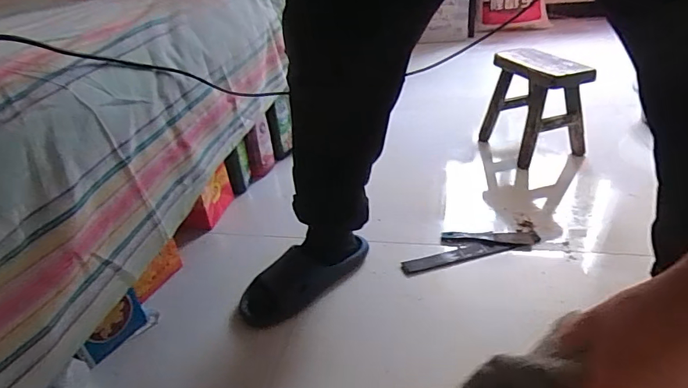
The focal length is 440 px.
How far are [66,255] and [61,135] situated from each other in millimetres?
112

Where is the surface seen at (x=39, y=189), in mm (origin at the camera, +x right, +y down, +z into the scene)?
(-268, -4, 392)

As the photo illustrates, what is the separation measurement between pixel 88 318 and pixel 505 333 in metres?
0.619

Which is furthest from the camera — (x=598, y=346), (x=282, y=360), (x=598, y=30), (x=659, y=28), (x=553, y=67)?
(x=598, y=30)

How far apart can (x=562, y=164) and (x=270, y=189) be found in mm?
841

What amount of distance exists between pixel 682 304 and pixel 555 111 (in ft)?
3.286

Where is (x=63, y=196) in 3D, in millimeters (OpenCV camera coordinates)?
(-259, 3, 411)

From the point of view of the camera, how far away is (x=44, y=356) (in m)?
0.380

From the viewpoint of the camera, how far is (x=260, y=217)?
1.258 m

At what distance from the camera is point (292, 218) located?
1.345 metres

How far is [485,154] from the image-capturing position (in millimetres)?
1349

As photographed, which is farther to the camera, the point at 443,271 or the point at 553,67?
the point at 553,67

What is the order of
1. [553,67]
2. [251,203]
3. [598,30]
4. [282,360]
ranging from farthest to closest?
[598,30], [251,203], [553,67], [282,360]

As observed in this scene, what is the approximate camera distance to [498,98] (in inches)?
49.81

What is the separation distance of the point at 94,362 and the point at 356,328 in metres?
0.424

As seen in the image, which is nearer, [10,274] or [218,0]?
[10,274]

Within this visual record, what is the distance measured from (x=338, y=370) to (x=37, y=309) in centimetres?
43.4

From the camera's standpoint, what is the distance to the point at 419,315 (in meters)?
0.791

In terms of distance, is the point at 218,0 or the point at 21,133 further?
the point at 218,0

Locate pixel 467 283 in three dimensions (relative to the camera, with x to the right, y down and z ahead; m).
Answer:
(0.240, 0.173, 0.854)

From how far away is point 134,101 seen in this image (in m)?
0.514

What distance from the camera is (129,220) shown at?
1.617ft

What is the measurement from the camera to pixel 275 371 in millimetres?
694
